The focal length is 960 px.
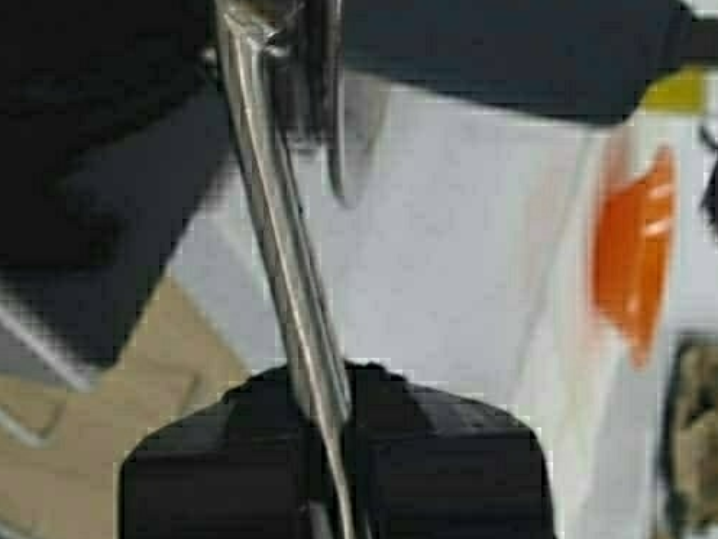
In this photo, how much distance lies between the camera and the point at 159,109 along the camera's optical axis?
0.901 ft

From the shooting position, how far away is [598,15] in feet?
0.810

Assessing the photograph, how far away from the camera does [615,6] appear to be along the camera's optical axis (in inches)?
9.72

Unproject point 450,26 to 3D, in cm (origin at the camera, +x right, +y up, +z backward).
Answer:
(2.3, 6.1, -24.2)

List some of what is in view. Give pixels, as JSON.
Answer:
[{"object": "orange bowl", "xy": [636, 258]}]

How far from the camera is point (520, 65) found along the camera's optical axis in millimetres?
251

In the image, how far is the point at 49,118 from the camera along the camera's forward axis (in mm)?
241

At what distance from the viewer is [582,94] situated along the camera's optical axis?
0.847ft

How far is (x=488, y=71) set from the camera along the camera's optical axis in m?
0.251

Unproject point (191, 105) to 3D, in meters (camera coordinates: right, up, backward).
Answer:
(-0.050, 0.049, -0.289)

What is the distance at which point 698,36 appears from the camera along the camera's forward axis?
0.838ft
